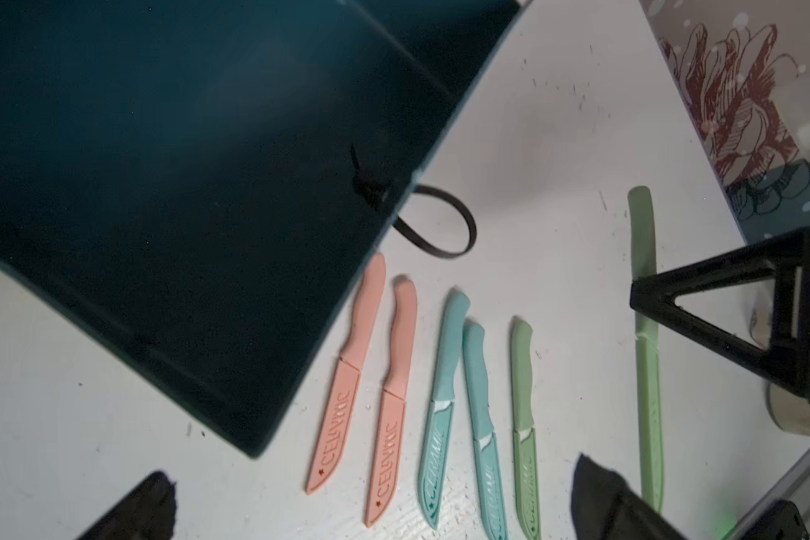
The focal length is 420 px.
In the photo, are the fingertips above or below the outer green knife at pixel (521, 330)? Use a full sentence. The fingertips appear below the outer green knife at pixel (521, 330) in the photo.
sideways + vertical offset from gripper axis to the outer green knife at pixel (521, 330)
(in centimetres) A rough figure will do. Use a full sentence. The alignment correction needed for the outer green knife at pixel (521, 330) in gripper coordinates is 13 centimetres right and 15 centimetres down.
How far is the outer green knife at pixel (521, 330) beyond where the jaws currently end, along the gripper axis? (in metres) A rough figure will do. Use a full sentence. For the fingertips to be even with the outer green knife at pixel (521, 330), the arm must advance 0.25 metres.
